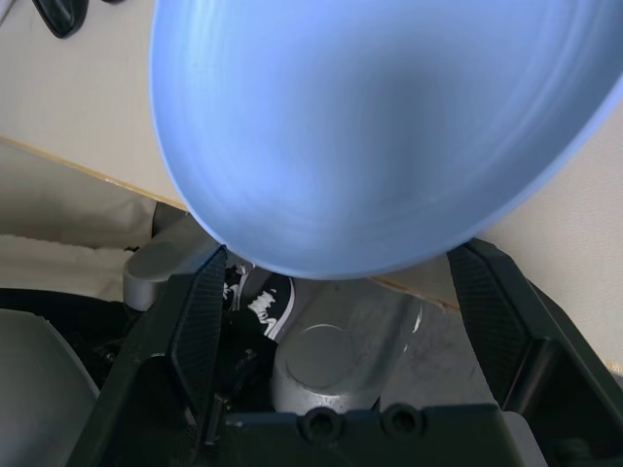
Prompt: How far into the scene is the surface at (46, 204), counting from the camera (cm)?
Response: It's roughly 115.3cm from the lens.

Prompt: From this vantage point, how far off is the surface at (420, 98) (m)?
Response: Depth: 0.149m.

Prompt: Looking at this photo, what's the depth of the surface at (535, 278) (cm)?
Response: Looks like 13.3cm.

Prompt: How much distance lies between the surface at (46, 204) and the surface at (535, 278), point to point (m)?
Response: 1.348m

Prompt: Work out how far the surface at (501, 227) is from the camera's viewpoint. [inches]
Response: Roughly 5.5in from the viewpoint.

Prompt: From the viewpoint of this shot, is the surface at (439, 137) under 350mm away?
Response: Yes

